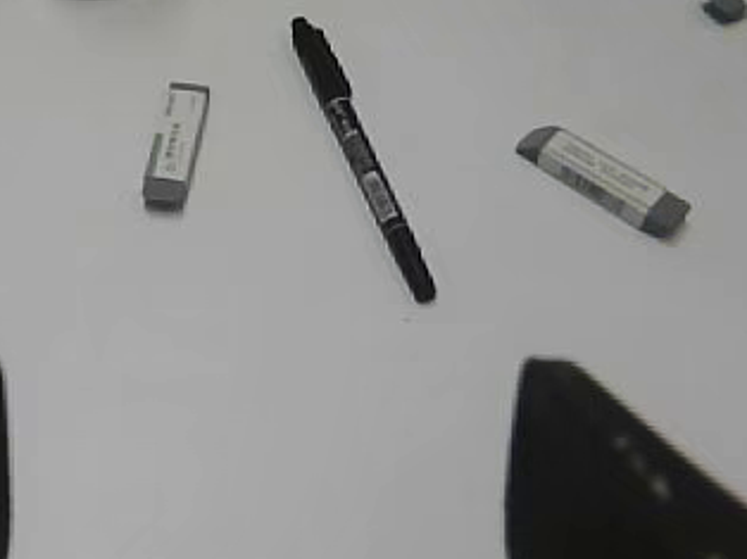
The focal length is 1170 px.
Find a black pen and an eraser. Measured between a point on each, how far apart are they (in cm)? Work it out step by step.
Black pen: pixel (327, 77), depth ≈ 46.5 cm
Eraser: pixel (633, 196), depth ≈ 42.7 cm
Difference across the image ≈ 11.7 cm
Depth difference = 46.5 - 42.7 = 3.8 cm
Straight-line distance = √(difference across the image² + depth difference²) = √(11.7² + 3.8²) = 12.3 cm
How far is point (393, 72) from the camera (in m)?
0.48
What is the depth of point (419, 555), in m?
0.35
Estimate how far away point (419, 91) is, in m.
0.47
